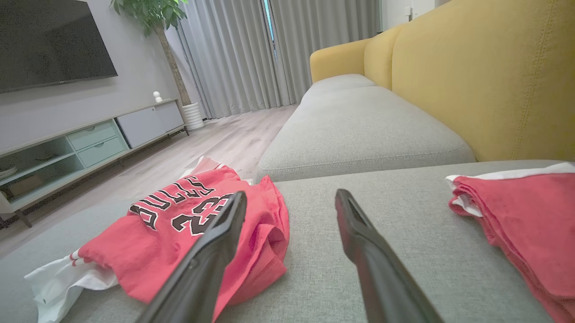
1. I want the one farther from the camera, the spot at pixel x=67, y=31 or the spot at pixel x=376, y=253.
spot at pixel x=67, y=31
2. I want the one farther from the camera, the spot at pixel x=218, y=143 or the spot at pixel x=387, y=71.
spot at pixel x=218, y=143
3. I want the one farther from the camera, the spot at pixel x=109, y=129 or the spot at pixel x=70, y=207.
spot at pixel x=109, y=129
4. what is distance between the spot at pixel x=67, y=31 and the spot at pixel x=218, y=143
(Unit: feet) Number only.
5.3
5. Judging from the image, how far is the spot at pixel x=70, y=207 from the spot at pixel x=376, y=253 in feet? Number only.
7.2
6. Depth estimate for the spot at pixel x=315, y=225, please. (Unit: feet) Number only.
0.9
